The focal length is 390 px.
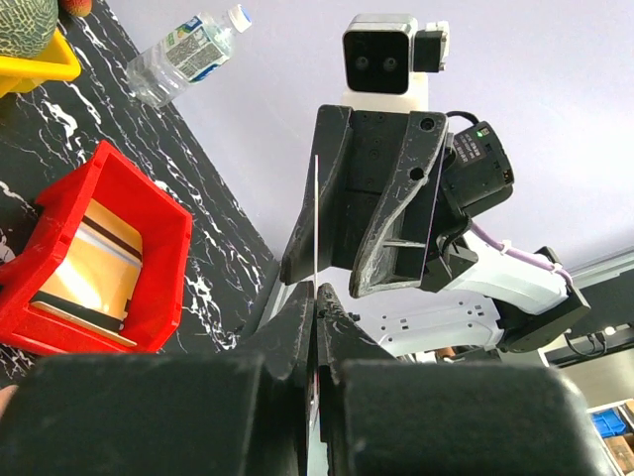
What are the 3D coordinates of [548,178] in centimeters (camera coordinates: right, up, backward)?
(42.8, 11.8, -71.3)

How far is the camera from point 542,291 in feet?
1.469

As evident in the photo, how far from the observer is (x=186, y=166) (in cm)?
62.0

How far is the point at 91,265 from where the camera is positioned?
13.53 inches

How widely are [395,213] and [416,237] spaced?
0.040 m

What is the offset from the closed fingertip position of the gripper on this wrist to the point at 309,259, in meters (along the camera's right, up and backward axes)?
(-0.003, 0.010, -0.045)

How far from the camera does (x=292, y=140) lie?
2.420ft

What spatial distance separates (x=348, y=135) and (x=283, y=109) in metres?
0.520

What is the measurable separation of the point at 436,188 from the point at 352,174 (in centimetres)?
5.3

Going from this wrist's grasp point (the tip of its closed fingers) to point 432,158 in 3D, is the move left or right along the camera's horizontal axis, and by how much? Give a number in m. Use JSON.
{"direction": "right", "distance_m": 0.065}

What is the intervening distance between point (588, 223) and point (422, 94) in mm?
675

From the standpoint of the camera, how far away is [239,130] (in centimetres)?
73.3

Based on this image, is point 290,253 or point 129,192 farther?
point 129,192

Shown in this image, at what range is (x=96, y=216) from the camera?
0.373 metres

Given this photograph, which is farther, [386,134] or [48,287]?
[48,287]

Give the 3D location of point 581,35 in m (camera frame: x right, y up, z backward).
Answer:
(0.416, 0.327, -0.606)

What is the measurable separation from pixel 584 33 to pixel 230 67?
58.5 centimetres

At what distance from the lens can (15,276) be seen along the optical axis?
0.284 meters

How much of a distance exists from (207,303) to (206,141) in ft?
1.092

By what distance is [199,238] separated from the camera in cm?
56.8

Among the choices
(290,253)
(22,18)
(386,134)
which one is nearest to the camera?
(290,253)

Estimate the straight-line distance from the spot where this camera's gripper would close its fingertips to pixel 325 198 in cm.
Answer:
7.5

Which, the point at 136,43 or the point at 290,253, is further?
the point at 136,43

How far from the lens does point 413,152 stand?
215 mm

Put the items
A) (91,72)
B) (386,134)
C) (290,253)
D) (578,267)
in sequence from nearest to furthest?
(290,253), (386,134), (91,72), (578,267)

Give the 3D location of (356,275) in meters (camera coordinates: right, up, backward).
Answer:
(0.016, -0.015, -0.170)

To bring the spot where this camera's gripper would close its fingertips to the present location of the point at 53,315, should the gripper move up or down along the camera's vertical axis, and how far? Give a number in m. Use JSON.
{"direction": "down", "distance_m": 0.035}
